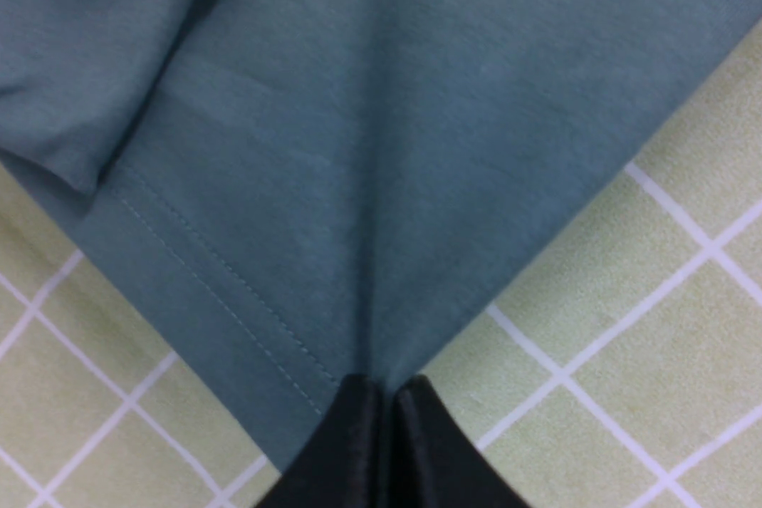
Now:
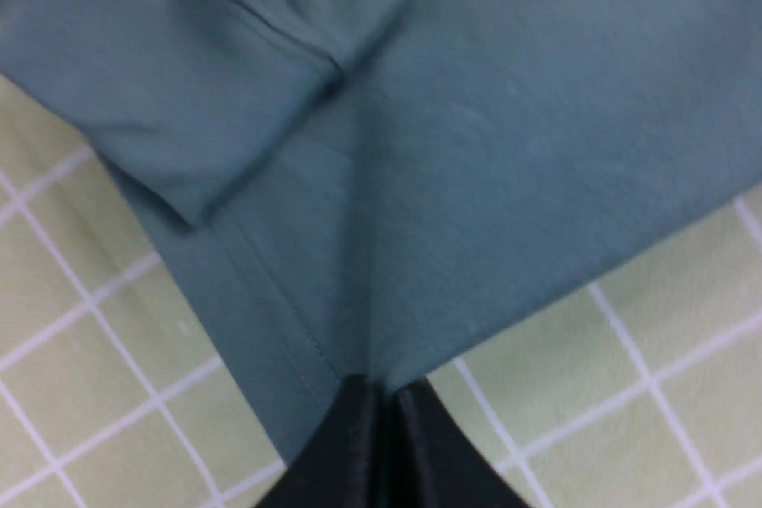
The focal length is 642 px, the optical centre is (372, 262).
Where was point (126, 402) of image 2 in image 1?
[100, 411]
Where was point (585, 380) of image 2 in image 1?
[625, 263]
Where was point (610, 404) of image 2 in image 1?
[665, 287]
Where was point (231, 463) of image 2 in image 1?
[231, 456]
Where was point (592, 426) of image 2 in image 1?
[648, 320]
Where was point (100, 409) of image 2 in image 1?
[75, 425]
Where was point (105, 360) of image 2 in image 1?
[65, 369]
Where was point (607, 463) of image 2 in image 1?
[678, 362]
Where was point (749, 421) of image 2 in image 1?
out of view
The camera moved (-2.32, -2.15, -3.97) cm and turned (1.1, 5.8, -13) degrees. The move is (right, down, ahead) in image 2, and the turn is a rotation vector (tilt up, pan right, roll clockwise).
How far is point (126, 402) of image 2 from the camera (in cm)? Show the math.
Match in image 1: (100, 411)
Lens distortion: small
Corrected for the turn = (100, 411) rotated by (-1.1, -5.8, 13) degrees = (-11, 356)
Disparity in x = -11 - 126 = -137 px
Pixels from centre = -11 - 372 = -383 px
Depth = (focal length * move right - pixels from centre * move ahead) / disparity = (642 * (-2.32) - (-383) * (-3.97)) / (-137) = (-1489.44 - 1520.51) / (-137) = -3009.95 / (-137) = 22.0 cm
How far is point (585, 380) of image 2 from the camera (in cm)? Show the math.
Match in image 1: (625, 263)
Lens distortion: small
Corrected for the turn = (625, 263) rotated by (-1.1, -5.8, 13) degrees = (546, 323)
Disparity in y = 323 - 380 = -57 px
Pixels from centre = 323 - 262 = 61 px
Depth = (focal length * move down - pixels from centre * move ahead) / disparity = (642 * (-2.15) - 61 * (-3.97)) / (-57) = (-1380.3 - (-242.17)) / (-57) = -1138.13 / (-57) = 20.0 cm
